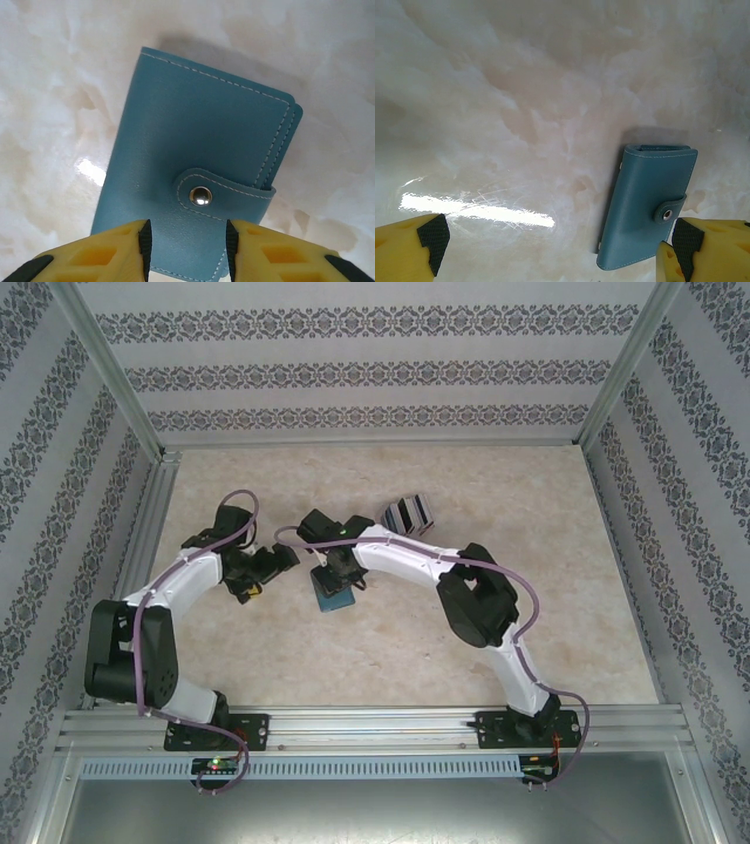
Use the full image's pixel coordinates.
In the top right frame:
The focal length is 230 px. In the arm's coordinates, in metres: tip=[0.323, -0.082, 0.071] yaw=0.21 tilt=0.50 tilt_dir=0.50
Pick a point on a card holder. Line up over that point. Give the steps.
Card holder: at (647, 205)
Where the gripper would land: (517, 172)
Gap right in the picture ≈ 0.095 m
Gap up in the picture ≈ -0.040 m
Picture right, in the arm's axes = (cos(yaw), sin(yaw)) = (cos(0.21), sin(0.21)) = (0.978, 0.208)
Picture up, in the arm's axes = (-sin(yaw), cos(yaw)) = (-0.208, 0.978)
Move = gap right × picture right + gap up × picture up = 0.095 × (0.978, 0.208) + (-0.040) × (-0.208, 0.978) = (0.101, -0.019) m
New position = tip + move = (0.323, -0.082) + (0.101, -0.019) = (0.424, -0.101) m
Distance to move = √(0.101² + (-0.019)²) = 0.103 m
Lined up before moving (within 0.02 m)? 0.103 ≥ 0.02, so no
